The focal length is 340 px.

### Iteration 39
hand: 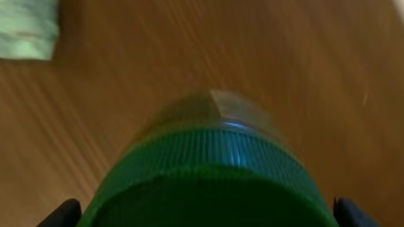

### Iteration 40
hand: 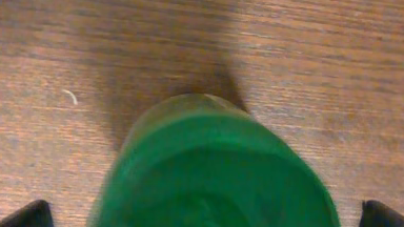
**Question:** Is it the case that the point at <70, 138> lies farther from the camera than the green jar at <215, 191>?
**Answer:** Yes.

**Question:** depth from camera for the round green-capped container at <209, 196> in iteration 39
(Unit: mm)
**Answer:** The camera is 64 mm from the round green-capped container at <209, 196> in iteration 39.

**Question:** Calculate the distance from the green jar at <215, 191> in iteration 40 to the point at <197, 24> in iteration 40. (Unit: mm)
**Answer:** I get 100 mm.

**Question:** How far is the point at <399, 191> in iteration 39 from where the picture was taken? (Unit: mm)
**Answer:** The camera is 435 mm from the point at <399, 191> in iteration 39.

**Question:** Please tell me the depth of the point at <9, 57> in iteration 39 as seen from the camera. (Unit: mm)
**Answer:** 309 mm.

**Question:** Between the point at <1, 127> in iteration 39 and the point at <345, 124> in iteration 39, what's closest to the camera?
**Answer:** I'd say the point at <1, 127> in iteration 39.

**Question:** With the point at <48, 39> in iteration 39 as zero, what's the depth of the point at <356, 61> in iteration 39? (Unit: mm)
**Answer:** Around 101 mm deeper.

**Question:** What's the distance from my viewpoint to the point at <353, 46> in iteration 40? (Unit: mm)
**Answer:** Approximately 172 mm.

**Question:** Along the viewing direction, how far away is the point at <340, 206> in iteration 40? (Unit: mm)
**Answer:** Approximately 185 mm.

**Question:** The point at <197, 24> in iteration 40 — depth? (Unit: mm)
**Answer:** It's roughly 161 mm from the lens.

